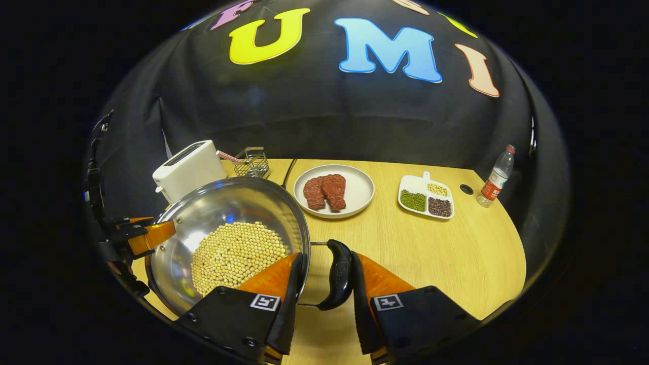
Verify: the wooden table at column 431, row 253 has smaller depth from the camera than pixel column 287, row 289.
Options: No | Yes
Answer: No
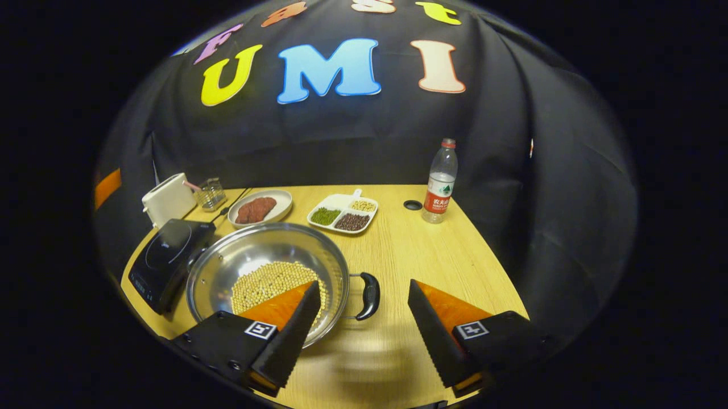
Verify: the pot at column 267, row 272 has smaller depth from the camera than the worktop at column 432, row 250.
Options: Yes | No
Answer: Yes
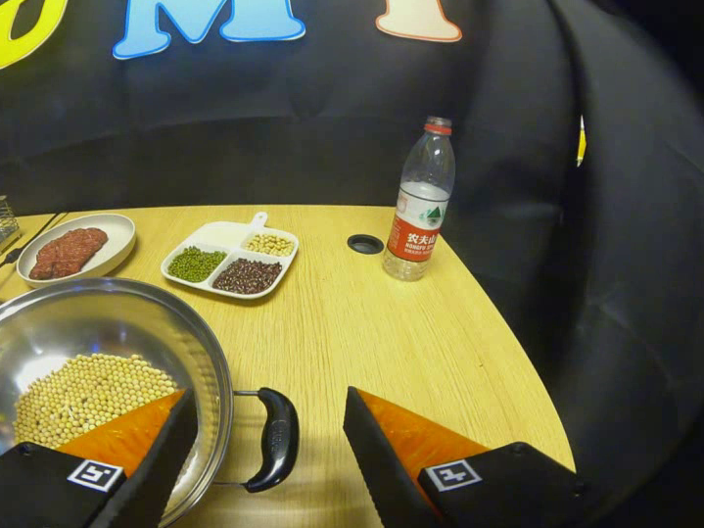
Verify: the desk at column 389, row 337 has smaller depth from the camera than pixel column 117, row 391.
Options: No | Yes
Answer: No
